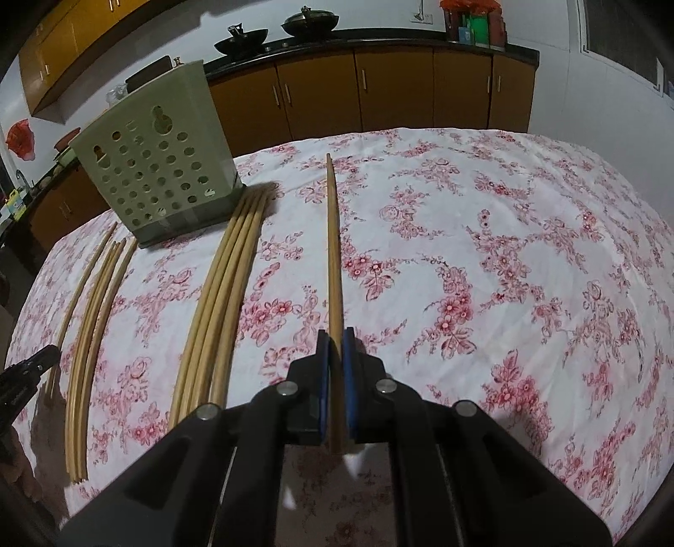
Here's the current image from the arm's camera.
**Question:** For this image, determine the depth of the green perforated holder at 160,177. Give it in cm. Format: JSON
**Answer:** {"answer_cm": 16.8}

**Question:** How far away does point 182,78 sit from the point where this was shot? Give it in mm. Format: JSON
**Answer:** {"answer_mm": 112}

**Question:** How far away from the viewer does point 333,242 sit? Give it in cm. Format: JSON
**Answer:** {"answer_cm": 17.3}

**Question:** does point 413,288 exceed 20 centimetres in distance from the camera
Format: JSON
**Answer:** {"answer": false}

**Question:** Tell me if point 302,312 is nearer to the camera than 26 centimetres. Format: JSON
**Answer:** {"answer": true}

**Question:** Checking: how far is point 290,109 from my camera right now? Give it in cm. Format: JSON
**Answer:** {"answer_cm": 108.5}

